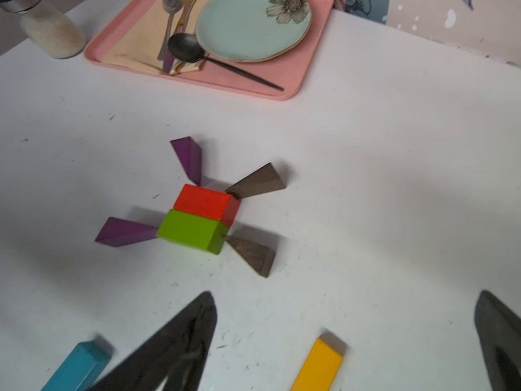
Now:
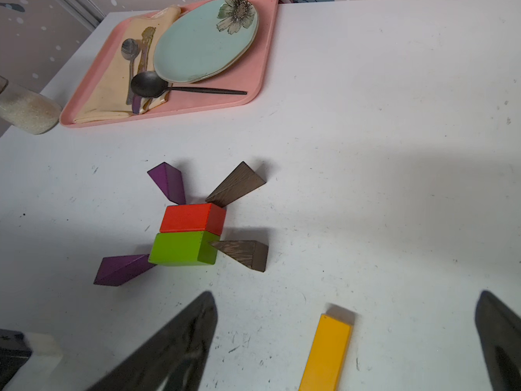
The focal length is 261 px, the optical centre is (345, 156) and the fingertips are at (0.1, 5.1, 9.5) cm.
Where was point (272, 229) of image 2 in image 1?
[282, 237]
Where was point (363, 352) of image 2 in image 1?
[347, 385]
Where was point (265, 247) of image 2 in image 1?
[273, 254]
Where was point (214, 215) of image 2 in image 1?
[229, 207]
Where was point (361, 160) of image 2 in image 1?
[382, 195]
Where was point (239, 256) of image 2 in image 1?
[250, 259]
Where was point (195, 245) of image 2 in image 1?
[207, 234]
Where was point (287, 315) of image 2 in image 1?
[281, 327]
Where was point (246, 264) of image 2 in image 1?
[253, 266]
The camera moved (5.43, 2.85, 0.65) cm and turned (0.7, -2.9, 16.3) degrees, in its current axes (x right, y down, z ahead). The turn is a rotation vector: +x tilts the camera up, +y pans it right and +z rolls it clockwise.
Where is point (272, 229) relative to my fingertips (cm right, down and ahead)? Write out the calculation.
In image 1: (282, 237)
Lens distortion: small
Corrected for the turn = (282, 237) rotated by (-0.7, 2.9, -16.3) degrees = (321, 252)
Parallax in x = 321 − 272 = 49 px
Pixels from centre = 321 − 345 = -24 px
Depth = (focal length × move right − pixels from centre × move ahead) / parallax = (261 × 5.43 − (-24) × 0.65) / 49 = (1417.23 − (-15.6)) / 49 = 1432.83 / 49 = 29.2 cm
Right of the camera ≈ -8.2 cm
Down from the camera ≈ 7.7 cm
From the fingertips = (right, down, depth) − fingertips = (-8.2, 7.7, 29.2) − (0.1, 5.1, 9.5) = (-8.3, 2.6, 19.7) cm
If I closed now, would that point be between the fingertips? no
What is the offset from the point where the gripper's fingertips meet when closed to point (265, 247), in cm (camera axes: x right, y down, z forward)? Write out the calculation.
In image 1: (273, 254)
Lens distortion: small
Corrected for the turn = (273, 254) rotated by (-0.7, 2.9, -16.3) degrees = (317, 271)
Parallax in x = 317 − 265 = 52 px
Pixels from centre = 317 − 345 = -28 px
Depth = (focal length × move right − pixels from centre × move ahead) / parallax = (261 × 5.43 − (-28) × 0.65) / 52 = (1417.23 − (-18.2)) / 52 = 1435.43 / 52 = 27.6 cm
Right of the camera ≈ -8.5 cm
Down from the camera ≈ 9.1 cm
From the fingertips = (right, down, depth) − fingertips = (-8.5, 9.1, 27.6) − (0.1, 5.1, 9.5) = (-8.6, 4.0, 18.1) cm
If I closed now, would that point be between the fingertips? no
